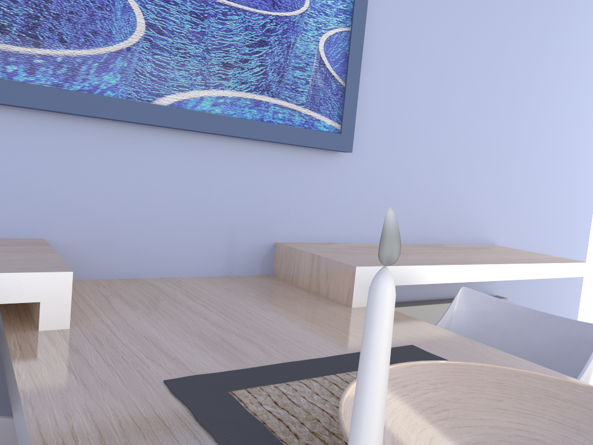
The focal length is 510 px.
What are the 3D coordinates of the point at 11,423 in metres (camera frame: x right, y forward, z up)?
(-0.51, 0.92, -0.36)

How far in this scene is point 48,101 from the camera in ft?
4.44

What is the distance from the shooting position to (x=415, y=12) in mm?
2102

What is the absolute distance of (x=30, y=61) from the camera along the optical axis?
4.33ft

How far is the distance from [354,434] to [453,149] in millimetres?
2172

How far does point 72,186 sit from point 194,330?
2.07ft

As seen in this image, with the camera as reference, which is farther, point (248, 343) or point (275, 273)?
point (275, 273)

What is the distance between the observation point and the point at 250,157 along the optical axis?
5.82 feet

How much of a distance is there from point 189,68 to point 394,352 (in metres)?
1.02

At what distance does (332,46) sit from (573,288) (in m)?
2.19

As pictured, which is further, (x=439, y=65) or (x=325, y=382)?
(x=439, y=65)

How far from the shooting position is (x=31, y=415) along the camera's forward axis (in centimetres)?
71

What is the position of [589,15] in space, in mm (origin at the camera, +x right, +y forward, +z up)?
(1589, 2782, 1118)

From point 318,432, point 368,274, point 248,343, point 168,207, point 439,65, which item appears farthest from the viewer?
point 439,65

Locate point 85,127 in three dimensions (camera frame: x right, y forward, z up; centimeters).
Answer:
(-61, 148, 27)

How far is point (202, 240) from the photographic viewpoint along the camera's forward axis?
1715mm

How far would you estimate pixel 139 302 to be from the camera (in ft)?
4.38

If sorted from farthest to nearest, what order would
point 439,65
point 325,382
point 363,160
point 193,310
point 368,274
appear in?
point 439,65 > point 363,160 > point 368,274 > point 193,310 > point 325,382

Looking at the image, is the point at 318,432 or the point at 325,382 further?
the point at 325,382

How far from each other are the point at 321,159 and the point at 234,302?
2.40 ft

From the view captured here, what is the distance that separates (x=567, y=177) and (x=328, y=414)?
2582mm

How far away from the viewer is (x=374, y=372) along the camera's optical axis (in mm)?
305

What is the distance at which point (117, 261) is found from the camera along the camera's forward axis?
5.16ft
